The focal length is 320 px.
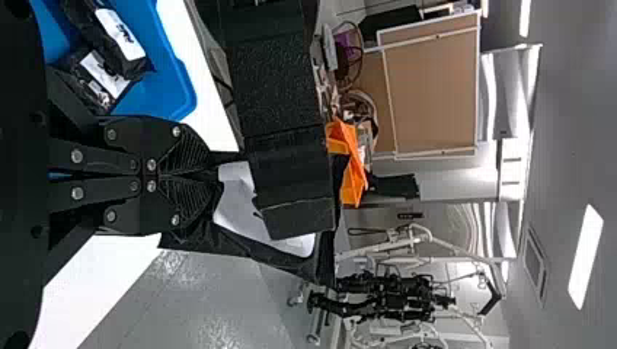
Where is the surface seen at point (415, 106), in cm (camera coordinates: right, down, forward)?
(104.9, -68.3, 324.8)

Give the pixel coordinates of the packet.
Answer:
[237,199]

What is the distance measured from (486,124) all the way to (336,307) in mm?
2721

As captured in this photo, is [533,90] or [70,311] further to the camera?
[533,90]

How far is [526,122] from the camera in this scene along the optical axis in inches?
143.72

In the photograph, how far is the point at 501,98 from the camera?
3585 mm

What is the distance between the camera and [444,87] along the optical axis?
3.111 metres

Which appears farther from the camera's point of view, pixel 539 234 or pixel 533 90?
pixel 539 234

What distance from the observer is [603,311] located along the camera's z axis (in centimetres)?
307.0

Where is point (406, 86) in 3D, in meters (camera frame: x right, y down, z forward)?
(0.934, -0.868, 3.159)

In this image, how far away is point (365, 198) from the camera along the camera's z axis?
5.012 metres

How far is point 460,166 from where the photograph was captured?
4.811 m

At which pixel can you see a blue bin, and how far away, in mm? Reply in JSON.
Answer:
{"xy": [175, 87], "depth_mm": 494}

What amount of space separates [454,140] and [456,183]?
1552mm

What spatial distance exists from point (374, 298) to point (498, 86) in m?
2.700

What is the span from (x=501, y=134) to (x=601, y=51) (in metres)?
1.202

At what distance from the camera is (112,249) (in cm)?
43.8

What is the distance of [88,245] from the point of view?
0.407 m

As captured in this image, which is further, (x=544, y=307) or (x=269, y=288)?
(x=544, y=307)
